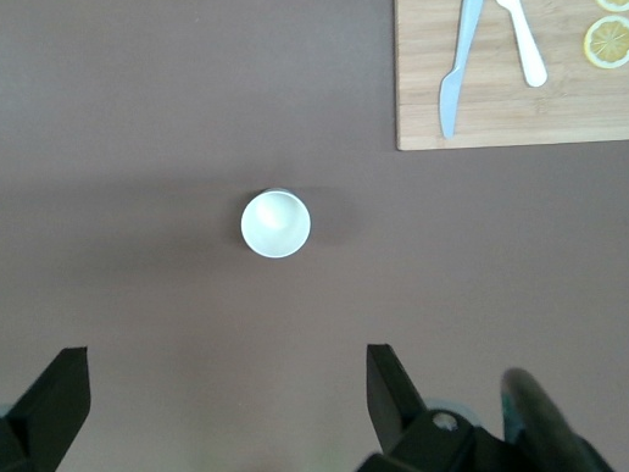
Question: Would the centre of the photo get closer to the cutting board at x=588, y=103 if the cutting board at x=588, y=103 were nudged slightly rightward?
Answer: No.

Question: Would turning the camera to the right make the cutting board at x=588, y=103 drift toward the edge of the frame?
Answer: No.

